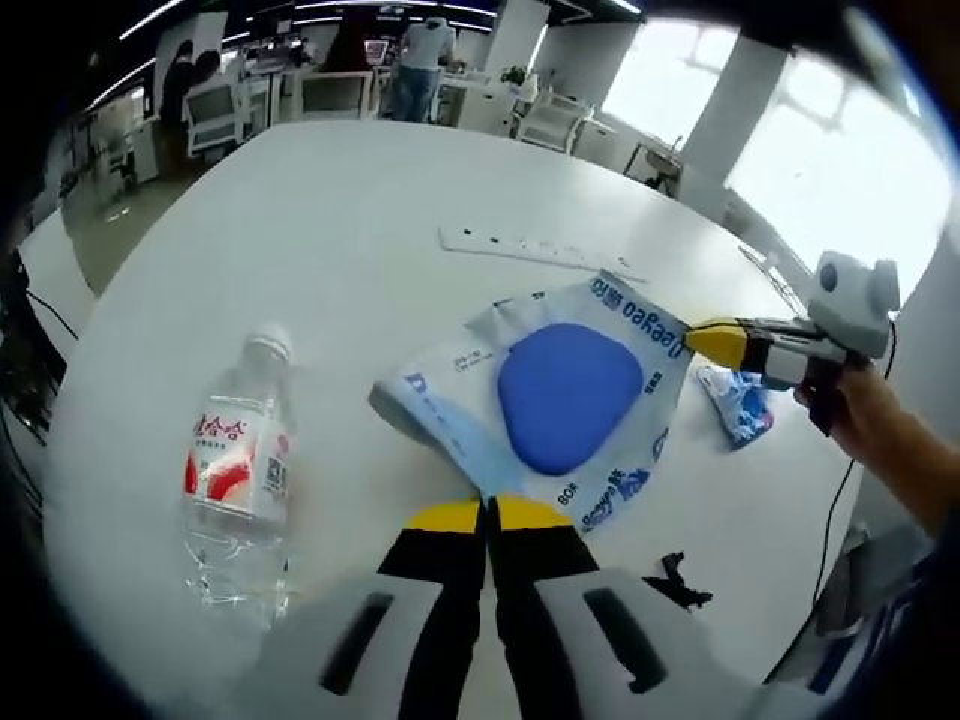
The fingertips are 61 millimeters off the table.
